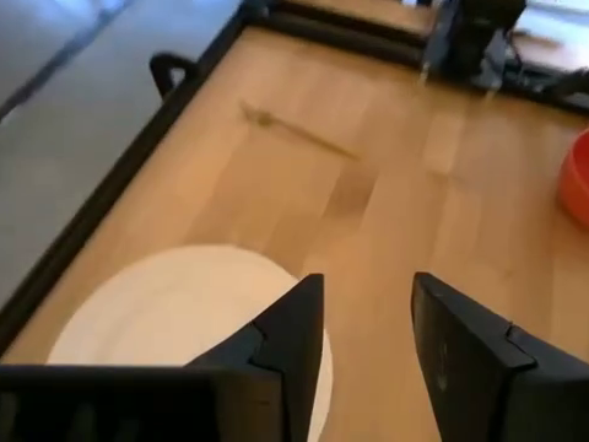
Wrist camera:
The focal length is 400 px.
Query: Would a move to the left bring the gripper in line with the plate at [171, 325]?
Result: Yes.
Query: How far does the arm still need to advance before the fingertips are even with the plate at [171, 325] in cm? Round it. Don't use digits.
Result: Twenty-five centimetres.
